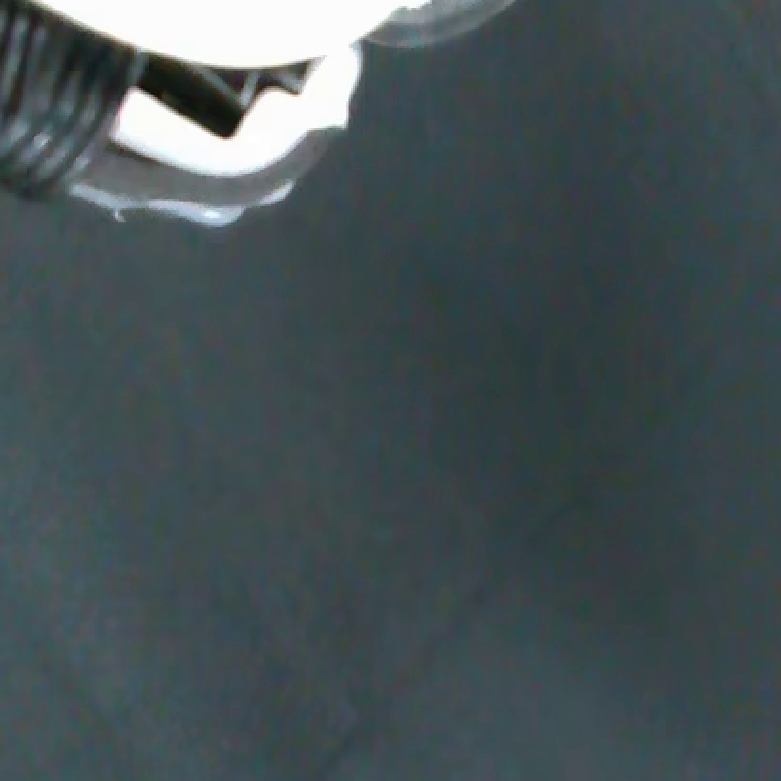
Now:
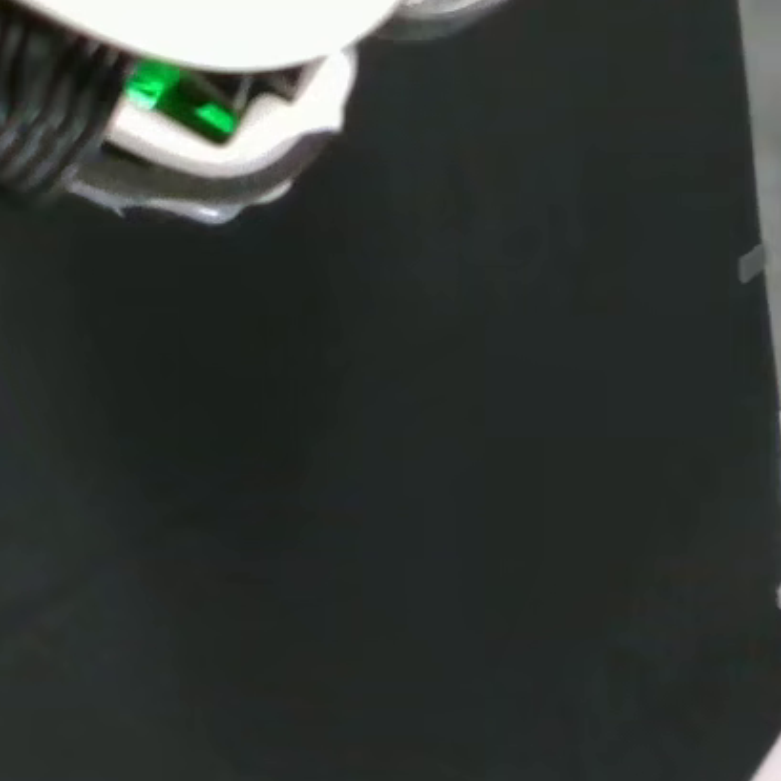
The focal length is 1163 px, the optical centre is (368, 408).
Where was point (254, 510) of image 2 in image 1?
[644, 481]
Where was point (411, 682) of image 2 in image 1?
out of view
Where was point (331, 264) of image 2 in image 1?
[649, 210]
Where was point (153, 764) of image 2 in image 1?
[619, 768]
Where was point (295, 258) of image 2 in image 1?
[612, 212]
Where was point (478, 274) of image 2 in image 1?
out of view
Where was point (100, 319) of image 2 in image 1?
[443, 315]
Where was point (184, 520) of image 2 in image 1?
[577, 504]
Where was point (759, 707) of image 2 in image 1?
out of view
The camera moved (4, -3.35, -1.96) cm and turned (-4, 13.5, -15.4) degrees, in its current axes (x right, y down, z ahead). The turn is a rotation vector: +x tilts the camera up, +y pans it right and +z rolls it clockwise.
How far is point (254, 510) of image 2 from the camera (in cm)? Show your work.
In image 1: (644, 481)
Lens distortion: small
Without the rotation = (644, 481) rotated by (4, -13.5, 15.4) degrees = (350, 432)
Disparity in x = 350 - 254 = 96 px
Pixels from centre = 350 - 368 = -18 px
Depth = (focal length * move right - pixels from centre * move ahead) / disparity = (1163 * 4 - (-18) * (-1.96)) / 96 = (4652 - 35.28) / 96 = 4616.72 / 96 = 48.1 cm
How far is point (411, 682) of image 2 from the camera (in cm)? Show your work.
In image 1: out of view, so can't triangulate
Depth by eye: about 57.9 cm
